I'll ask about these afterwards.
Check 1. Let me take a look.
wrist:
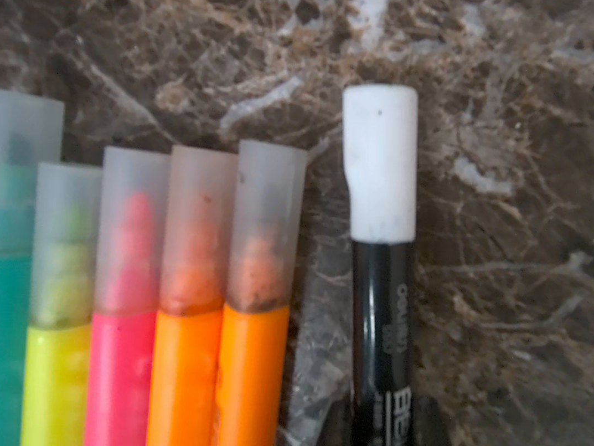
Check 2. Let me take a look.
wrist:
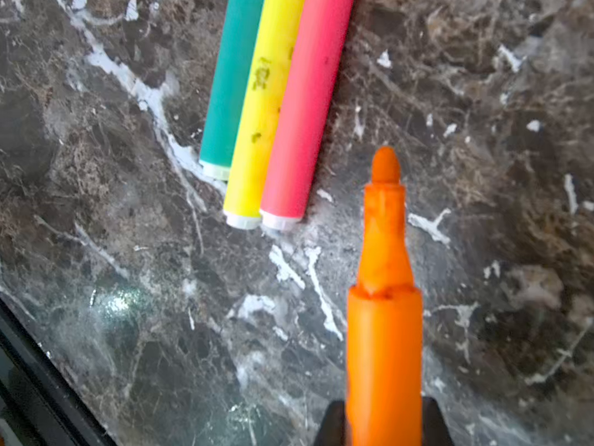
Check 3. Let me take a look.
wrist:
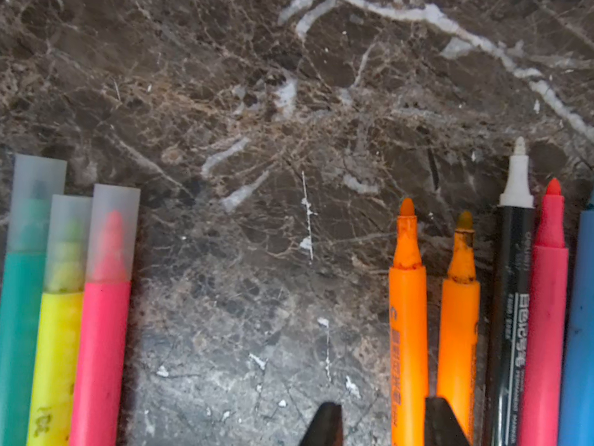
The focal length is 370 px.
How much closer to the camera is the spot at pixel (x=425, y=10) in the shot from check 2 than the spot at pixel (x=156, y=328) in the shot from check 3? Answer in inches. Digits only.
2.6
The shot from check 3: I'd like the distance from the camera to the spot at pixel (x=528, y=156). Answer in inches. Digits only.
5.5
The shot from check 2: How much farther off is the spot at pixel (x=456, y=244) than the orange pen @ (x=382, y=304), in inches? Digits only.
1.5
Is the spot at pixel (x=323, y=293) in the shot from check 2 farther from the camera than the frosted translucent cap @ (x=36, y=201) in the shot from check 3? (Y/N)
N.
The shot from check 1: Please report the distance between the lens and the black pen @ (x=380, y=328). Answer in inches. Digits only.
3.1
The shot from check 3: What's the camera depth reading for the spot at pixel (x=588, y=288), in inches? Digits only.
4.9
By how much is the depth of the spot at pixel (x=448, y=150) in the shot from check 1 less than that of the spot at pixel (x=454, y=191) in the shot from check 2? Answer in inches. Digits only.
0.9
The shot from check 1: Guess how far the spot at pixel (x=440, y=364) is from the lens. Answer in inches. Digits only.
3.6
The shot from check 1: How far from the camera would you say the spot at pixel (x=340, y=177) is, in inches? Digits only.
3.7
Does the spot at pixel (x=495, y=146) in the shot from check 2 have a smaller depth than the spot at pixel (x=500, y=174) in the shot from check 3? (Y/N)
Y.
